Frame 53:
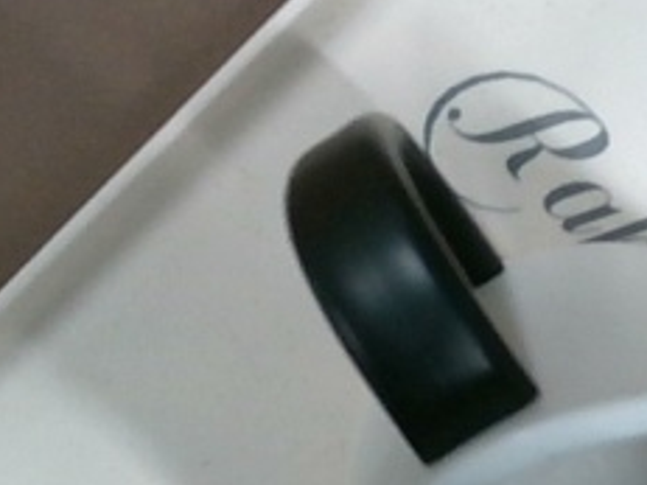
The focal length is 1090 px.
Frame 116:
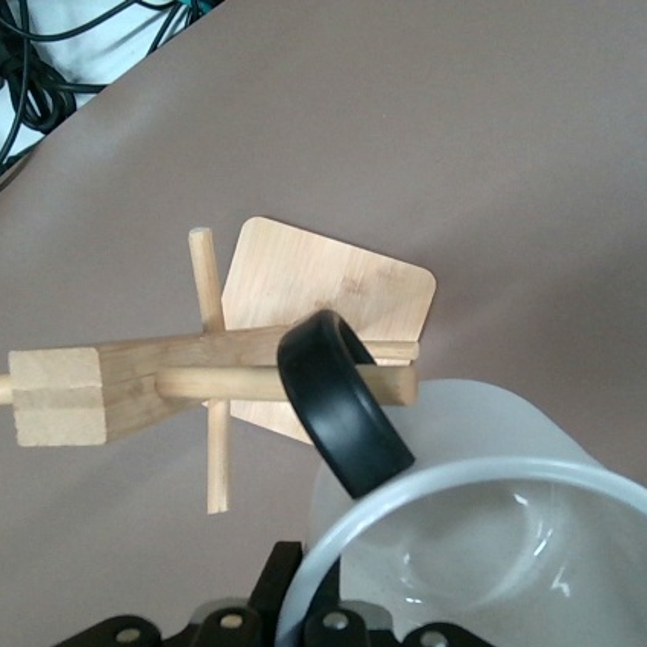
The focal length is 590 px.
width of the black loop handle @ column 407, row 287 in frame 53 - 16 mm
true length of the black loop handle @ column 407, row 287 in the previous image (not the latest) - 38 mm
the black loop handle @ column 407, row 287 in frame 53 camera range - 117 mm
